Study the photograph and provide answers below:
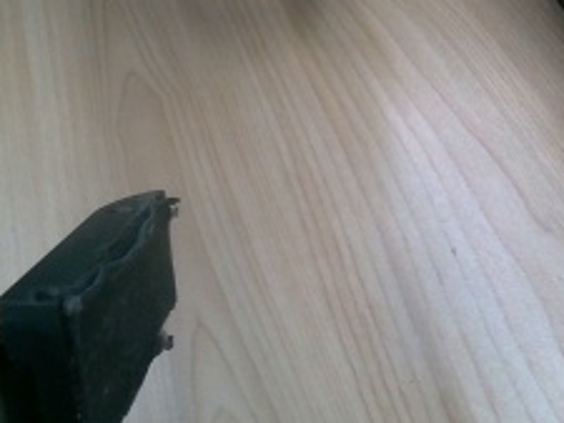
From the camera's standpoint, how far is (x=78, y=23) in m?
0.281

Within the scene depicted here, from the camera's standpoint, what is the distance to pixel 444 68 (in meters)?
0.224

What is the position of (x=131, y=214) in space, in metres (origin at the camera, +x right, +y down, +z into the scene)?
(-0.023, 0.000, 0.088)

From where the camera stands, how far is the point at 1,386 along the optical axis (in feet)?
0.211

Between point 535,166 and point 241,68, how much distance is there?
13.2 cm

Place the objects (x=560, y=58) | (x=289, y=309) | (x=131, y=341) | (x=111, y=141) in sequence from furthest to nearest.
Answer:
(x=111, y=141)
(x=560, y=58)
(x=289, y=309)
(x=131, y=341)

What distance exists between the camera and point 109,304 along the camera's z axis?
7.3 centimetres

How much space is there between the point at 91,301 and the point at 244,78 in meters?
0.188

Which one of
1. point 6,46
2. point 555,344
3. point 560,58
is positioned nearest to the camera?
point 555,344

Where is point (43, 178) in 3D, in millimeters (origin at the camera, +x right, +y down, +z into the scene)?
(-101, -14, 243)

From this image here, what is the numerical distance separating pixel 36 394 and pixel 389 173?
0.528 feet

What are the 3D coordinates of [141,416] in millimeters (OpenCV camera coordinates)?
(-46, 69, 190)

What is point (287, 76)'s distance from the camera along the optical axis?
239 mm

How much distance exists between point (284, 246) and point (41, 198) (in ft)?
0.356

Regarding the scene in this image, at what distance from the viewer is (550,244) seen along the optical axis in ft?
0.603

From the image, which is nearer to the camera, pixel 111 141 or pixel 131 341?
pixel 131 341

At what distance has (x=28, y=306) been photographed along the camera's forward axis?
0.066 m

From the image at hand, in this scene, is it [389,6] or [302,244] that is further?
[389,6]

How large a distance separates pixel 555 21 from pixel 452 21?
4.4 cm

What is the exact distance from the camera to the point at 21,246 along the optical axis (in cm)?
23.0

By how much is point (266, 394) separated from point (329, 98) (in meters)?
0.120

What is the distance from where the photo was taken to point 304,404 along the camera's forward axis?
18.0 centimetres

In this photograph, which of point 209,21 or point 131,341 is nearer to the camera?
point 131,341
